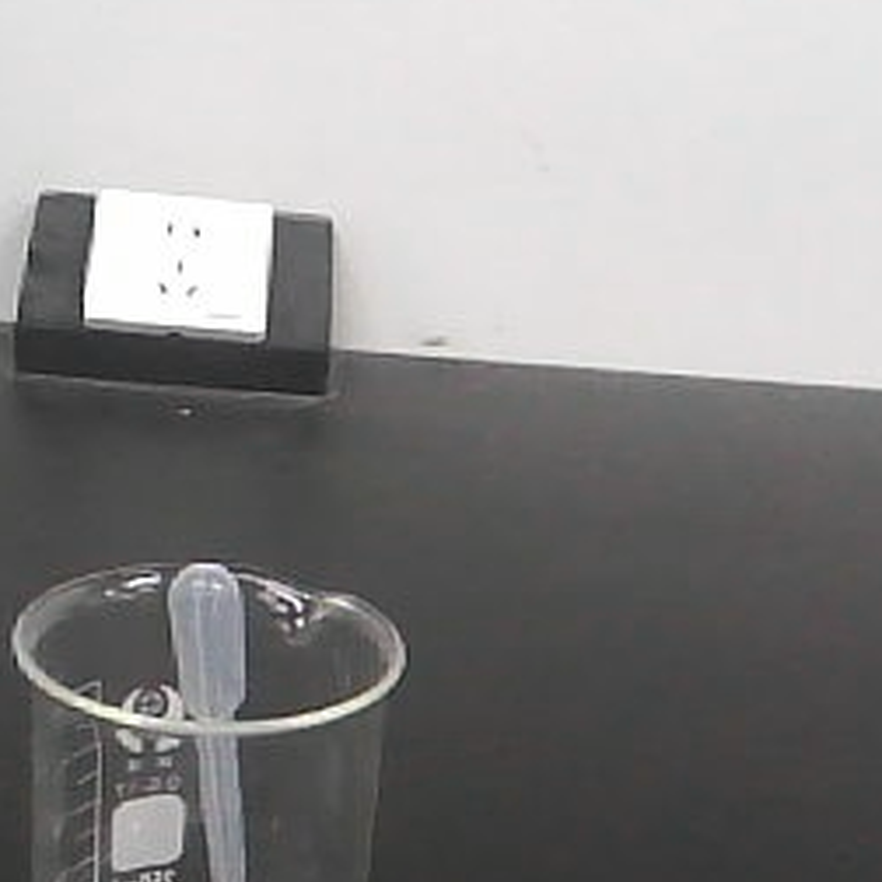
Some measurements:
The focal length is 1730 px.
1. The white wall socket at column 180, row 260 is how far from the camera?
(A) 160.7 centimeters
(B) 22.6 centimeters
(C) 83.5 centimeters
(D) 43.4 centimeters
(C)
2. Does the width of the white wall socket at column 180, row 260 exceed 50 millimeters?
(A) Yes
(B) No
(A)
